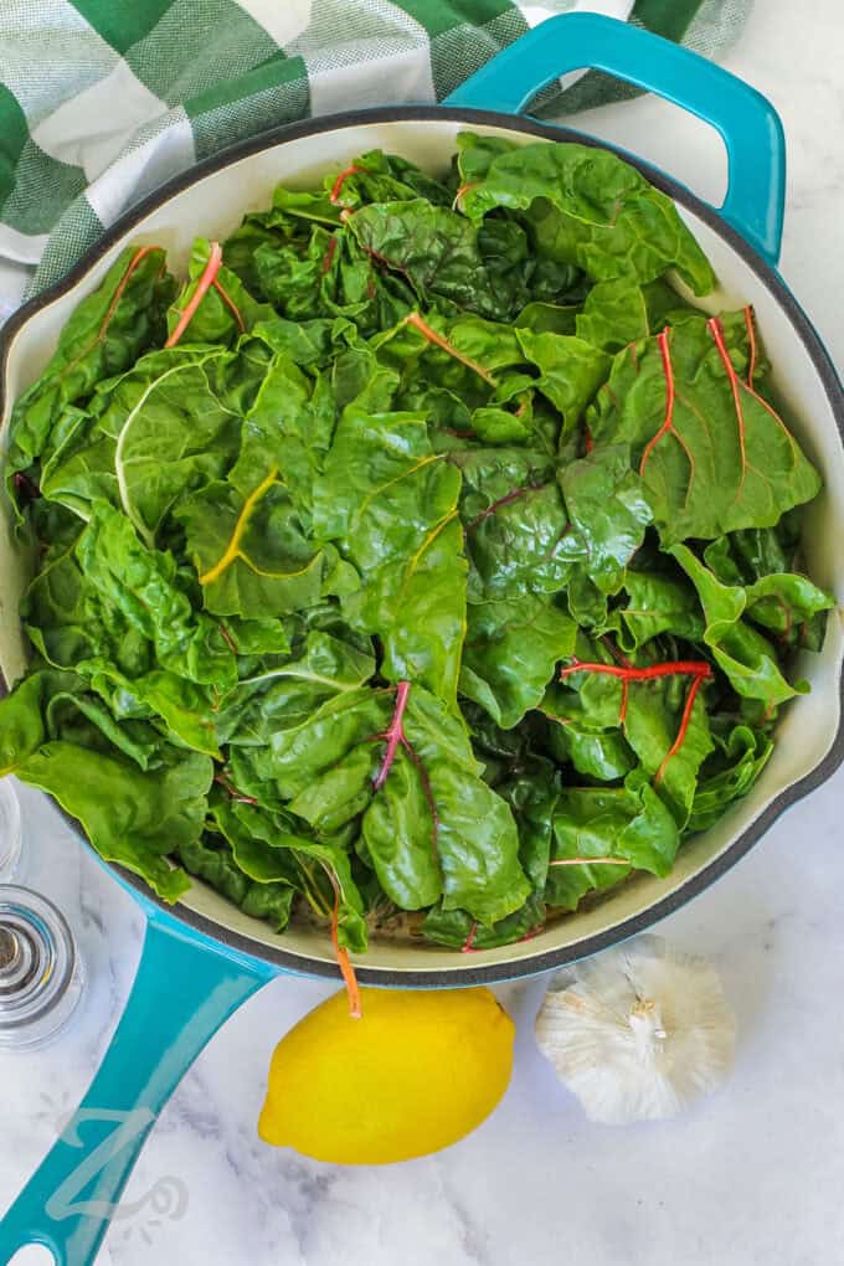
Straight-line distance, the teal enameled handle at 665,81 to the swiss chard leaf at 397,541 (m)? around 0.184 m
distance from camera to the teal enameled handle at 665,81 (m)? around 0.678 m
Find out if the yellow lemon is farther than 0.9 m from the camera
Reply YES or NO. NO
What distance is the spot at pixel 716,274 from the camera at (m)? around 0.688 m
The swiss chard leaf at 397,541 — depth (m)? around 0.631 m
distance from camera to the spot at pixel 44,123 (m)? around 0.730 m
